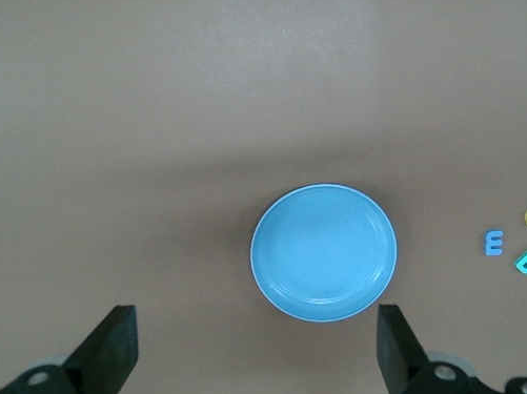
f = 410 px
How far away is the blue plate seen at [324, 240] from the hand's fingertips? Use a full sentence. The gap from the gripper tips to the blue plate is around 409 mm.
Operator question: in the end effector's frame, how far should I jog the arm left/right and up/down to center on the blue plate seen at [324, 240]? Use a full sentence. The alignment correction needed for the blue plate seen at [324, 240] in the gripper frame is 66 mm to the right and 84 mm down.
